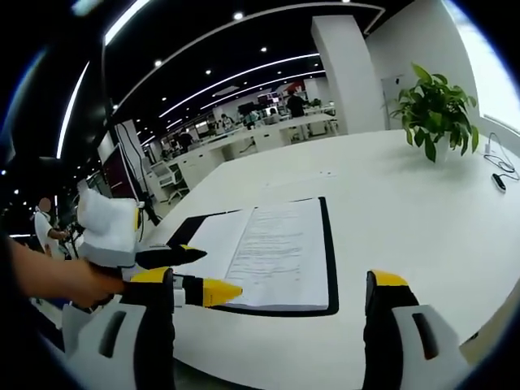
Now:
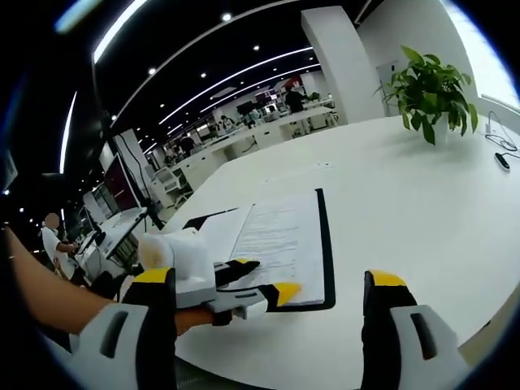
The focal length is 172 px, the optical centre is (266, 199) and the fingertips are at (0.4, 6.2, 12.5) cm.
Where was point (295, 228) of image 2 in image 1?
[299, 235]
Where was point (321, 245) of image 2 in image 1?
[324, 253]
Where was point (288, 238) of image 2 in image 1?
[291, 244]
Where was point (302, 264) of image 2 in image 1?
[306, 270]
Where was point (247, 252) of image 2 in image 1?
[249, 255]
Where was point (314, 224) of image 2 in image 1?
[318, 232]
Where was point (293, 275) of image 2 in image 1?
[297, 281]
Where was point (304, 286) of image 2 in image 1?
[308, 291]
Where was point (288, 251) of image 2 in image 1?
[292, 257]
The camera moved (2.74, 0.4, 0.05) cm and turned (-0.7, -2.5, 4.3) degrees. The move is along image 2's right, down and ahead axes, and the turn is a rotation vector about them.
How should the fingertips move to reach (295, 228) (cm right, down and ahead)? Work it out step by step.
In image 1: (299, 235)
Lens distortion: small
Without the rotation = (299, 235) rotated by (0.7, 2.5, -4.3) degrees = (309, 230)
Disparity in x = 309 - 295 = 14 px
Pixels from centre = 309 - 266 = 43 px
Depth = (focal length × move right - pixels from centre × move ahead) / disparity = (172 × 2.74 - 43 × 0.05) / 14 = (471.28 - 2.15) / 14 = 469.13 / 14 = 33.5 cm
Right of the camera ≈ 5.7 cm
Down from the camera ≈ 5.8 cm
From the fingertips = (right, down, depth) - fingertips = (5.7, 5.8, 33.5) - (0.4, 6.2, 12.5) = (5.3, -0.4, 21.0) cm
Is that point where the fingertips would close? no
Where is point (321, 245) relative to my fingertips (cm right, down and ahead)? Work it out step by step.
In image 1: (324, 253)
Lens distortion: too large to triangulate
Estimated depth ≈ 27.6 cm
Right of the camera ≈ 9.3 cm
Down from the camera ≈ 7.9 cm
From the fingertips = (right, down, depth) - fingertips = (9.3, 7.9, 27.6) - (0.4, 6.2, 12.5) = (8.9, 1.7, 15.1) cm
Is that point where the fingertips would close? no
